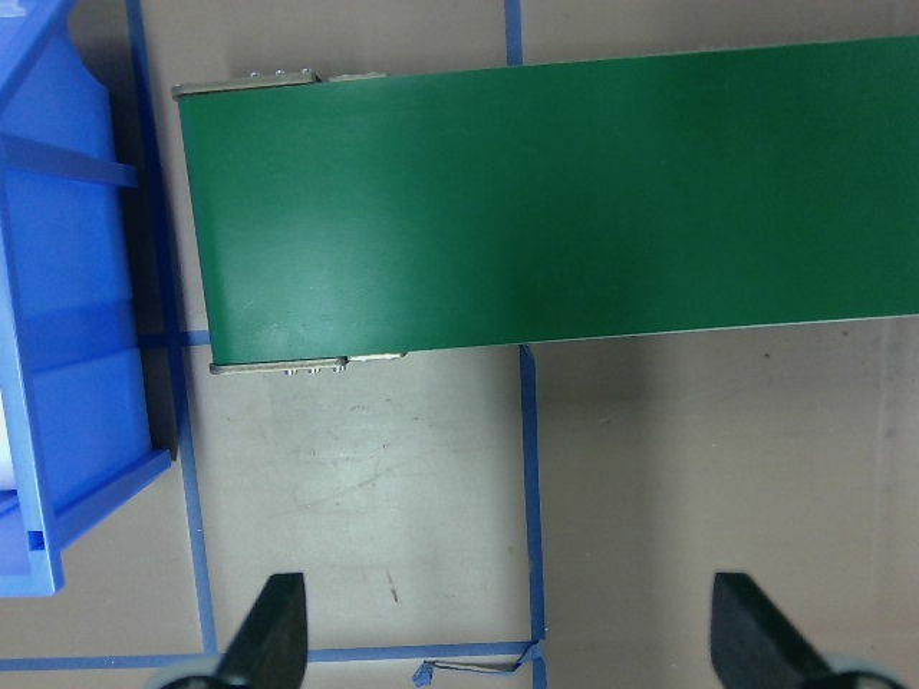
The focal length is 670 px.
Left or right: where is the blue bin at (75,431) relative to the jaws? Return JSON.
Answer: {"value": "left"}
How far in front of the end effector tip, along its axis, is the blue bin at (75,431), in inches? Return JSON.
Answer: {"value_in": 8.3}
